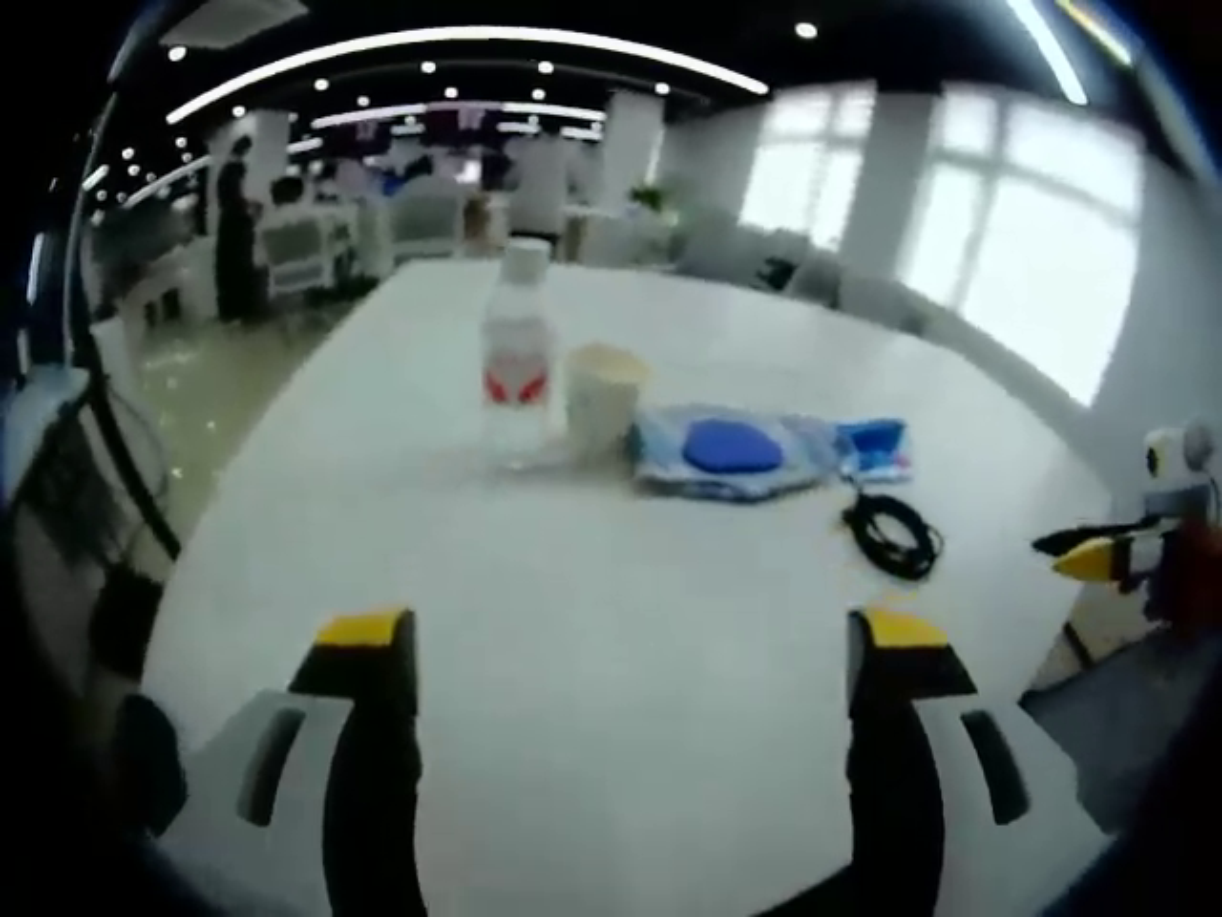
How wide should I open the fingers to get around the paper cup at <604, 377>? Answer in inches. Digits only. 2.2
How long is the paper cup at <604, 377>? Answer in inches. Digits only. 3.5
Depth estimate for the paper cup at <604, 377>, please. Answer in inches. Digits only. 11.9
